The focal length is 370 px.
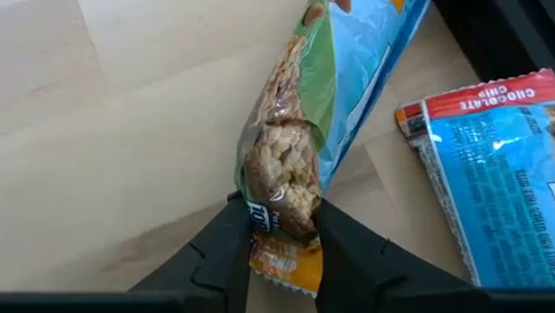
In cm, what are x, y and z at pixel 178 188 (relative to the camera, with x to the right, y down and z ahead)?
(-3.0, 0.9, 11.2)

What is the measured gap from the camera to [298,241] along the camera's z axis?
94 millimetres

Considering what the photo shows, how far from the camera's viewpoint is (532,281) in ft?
0.310

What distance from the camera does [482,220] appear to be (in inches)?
3.97

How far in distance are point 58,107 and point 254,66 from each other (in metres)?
0.064

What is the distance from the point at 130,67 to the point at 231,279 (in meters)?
0.084

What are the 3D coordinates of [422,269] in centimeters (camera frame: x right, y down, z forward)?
(2.5, 2.0, 6.8)

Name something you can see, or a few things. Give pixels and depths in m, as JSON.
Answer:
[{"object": "blue chocolate-chip bar", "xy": [505, 176], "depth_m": 0.099}, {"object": "black rail", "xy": [548, 25], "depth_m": 0.117}, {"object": "granola bar", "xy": [330, 83], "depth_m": 0.097}]

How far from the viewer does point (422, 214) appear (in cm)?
11.8

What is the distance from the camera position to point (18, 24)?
0.383 ft

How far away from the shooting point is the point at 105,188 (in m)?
0.109

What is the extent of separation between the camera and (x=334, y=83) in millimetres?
98

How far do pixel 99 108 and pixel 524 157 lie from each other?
4.74 inches

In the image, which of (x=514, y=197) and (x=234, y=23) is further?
(x=234, y=23)

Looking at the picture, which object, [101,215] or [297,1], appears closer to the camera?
[101,215]

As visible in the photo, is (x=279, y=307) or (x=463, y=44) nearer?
(x=279, y=307)

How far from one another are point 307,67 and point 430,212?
0.060 metres

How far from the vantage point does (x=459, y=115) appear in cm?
10.9
